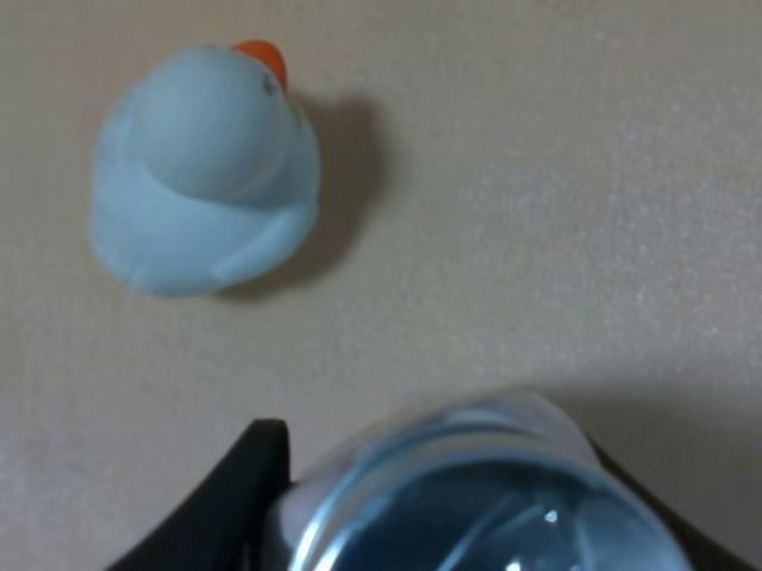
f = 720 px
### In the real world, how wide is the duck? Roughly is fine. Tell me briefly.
roughly 2 in

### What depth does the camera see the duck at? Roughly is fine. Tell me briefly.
Around 6 in.

